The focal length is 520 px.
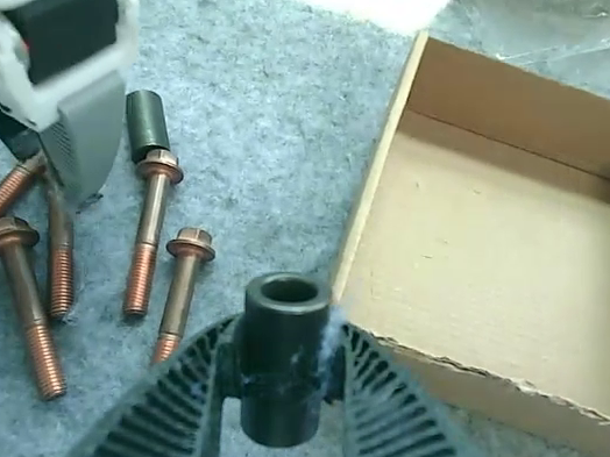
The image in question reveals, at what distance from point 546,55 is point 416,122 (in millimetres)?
112

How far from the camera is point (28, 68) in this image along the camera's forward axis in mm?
143

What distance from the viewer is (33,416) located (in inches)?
7.52

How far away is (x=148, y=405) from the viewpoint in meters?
0.091

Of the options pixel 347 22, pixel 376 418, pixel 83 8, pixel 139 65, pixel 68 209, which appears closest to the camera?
pixel 376 418

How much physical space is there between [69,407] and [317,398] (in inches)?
4.86

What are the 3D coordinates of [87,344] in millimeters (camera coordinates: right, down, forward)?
(-85, 45, 206)

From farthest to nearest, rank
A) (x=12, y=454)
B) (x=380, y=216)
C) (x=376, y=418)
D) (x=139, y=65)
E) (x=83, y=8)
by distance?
(x=139, y=65) → (x=380, y=216) → (x=12, y=454) → (x=83, y=8) → (x=376, y=418)

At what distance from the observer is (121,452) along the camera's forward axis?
8.2 centimetres

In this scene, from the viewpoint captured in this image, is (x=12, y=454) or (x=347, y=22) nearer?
(x=12, y=454)

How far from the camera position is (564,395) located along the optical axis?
222mm

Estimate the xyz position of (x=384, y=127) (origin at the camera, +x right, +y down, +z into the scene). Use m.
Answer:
(0.033, -0.042, 0.217)

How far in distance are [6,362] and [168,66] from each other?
0.166 metres

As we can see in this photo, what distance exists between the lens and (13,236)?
21.0cm

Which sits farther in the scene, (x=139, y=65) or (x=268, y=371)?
(x=139, y=65)

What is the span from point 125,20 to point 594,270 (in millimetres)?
234

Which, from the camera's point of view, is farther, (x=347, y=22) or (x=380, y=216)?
(x=347, y=22)

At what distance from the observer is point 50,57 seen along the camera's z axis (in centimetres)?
14.5

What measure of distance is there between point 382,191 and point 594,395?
0.130 m

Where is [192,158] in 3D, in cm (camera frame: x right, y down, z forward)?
(-5.5, -3.4, 25.6)

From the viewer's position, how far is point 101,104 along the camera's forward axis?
6.73 inches

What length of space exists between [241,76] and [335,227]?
10.4cm

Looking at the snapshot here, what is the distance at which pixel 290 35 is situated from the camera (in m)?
0.310
